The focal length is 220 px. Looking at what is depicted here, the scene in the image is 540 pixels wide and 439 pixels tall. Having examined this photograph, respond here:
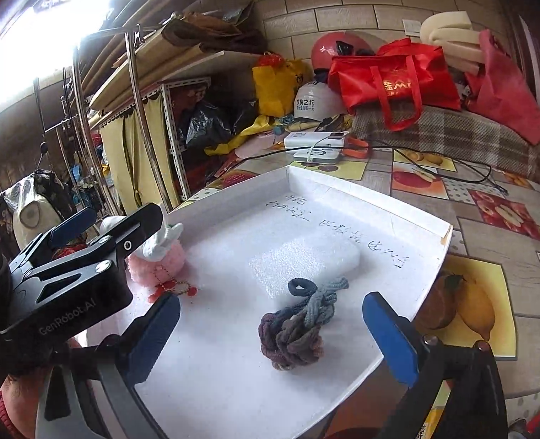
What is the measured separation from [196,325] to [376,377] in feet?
0.473

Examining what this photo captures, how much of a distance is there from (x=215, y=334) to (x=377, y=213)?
8.19 inches

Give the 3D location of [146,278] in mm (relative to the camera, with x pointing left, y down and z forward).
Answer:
(117, 54, 177)

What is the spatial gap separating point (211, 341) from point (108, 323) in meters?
0.112

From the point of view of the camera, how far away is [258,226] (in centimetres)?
27.2

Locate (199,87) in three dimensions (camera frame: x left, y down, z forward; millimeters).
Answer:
(360, -681, 943)

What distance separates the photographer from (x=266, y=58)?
0.675 metres

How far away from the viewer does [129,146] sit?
1.121 meters

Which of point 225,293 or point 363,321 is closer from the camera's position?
point 363,321

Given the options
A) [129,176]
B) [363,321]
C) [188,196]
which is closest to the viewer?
[363,321]

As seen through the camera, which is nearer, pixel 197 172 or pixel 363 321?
pixel 363 321

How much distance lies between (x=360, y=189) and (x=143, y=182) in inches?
52.11

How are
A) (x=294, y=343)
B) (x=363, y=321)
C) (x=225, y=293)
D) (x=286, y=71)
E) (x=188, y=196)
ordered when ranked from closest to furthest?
1. (x=294, y=343)
2. (x=363, y=321)
3. (x=225, y=293)
4. (x=286, y=71)
5. (x=188, y=196)

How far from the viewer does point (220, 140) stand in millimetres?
906

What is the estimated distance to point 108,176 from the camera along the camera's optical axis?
1.835 meters

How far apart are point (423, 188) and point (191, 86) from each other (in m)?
1.081

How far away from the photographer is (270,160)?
48.5cm

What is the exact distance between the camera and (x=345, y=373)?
0.364ft

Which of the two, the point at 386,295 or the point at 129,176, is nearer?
the point at 386,295

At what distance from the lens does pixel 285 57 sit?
2.841 feet

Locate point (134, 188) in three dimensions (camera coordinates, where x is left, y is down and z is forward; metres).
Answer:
(0.912, -0.220, 1.262)

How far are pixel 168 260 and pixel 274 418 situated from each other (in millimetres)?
163

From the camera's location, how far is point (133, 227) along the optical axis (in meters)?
0.104
